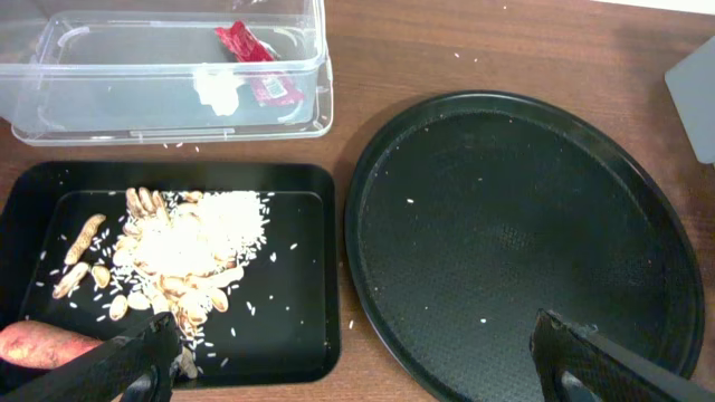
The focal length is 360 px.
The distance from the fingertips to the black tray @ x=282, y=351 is 0.23 m.
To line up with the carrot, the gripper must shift left.
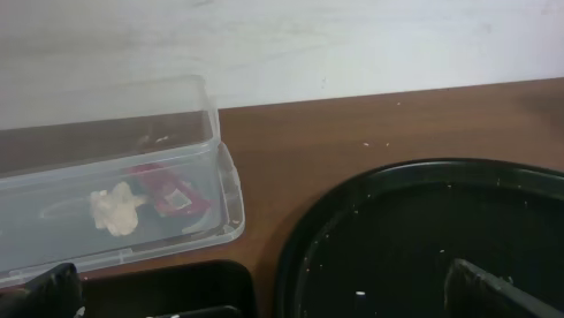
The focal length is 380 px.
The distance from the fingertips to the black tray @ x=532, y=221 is 0.36 m.
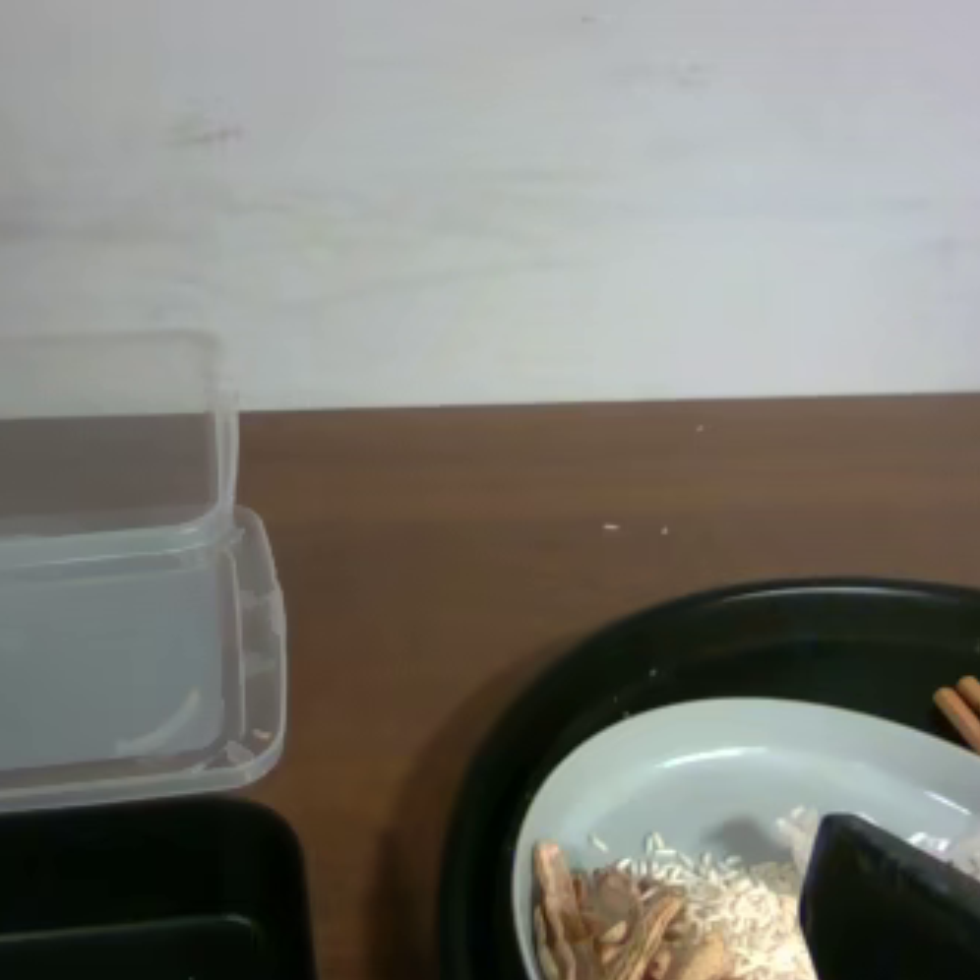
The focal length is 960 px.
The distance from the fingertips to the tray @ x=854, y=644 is 0.37 m.
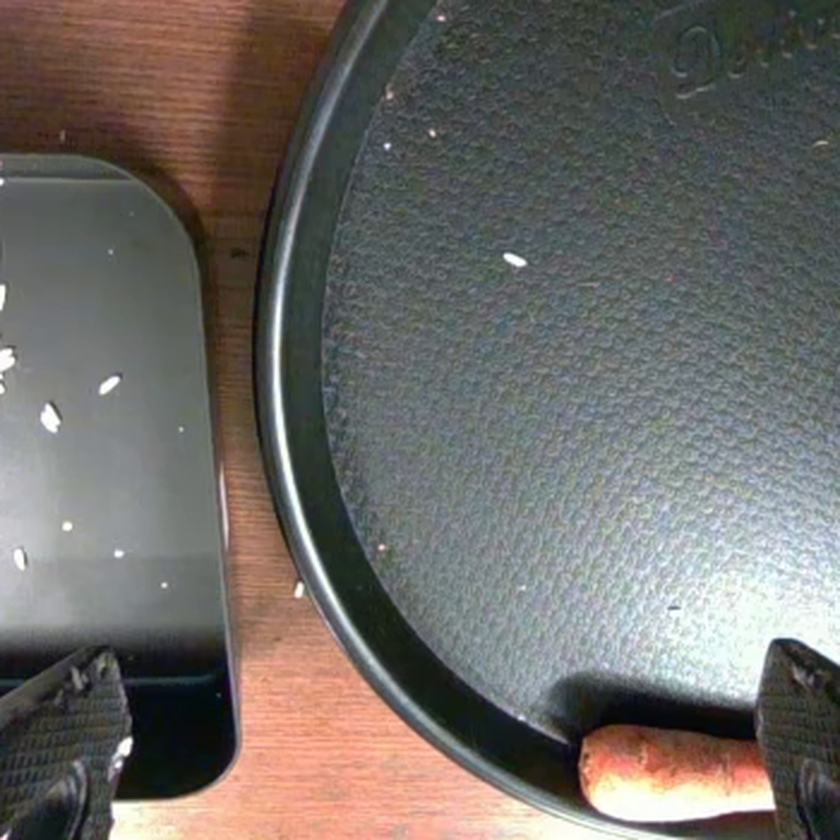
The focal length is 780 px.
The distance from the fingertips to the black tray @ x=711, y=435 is 0.17 m.
